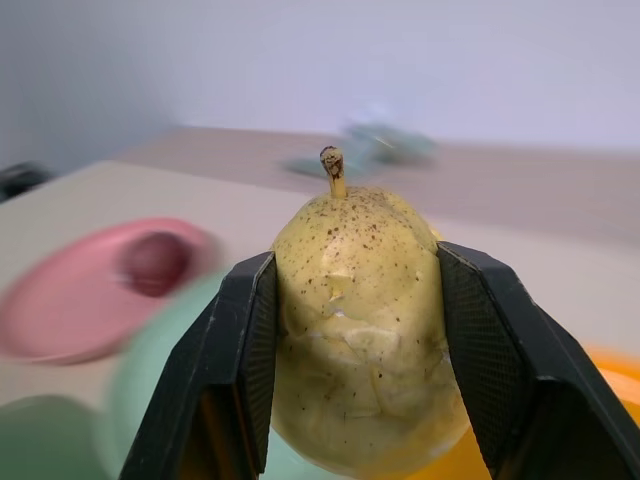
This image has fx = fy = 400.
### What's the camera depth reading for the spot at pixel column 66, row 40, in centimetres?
About 86.0 centimetres

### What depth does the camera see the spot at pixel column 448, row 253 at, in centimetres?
About 9.2 centimetres

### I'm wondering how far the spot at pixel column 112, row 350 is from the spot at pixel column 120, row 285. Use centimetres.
About 8.7 centimetres

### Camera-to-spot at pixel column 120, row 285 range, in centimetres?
About 36.9 centimetres

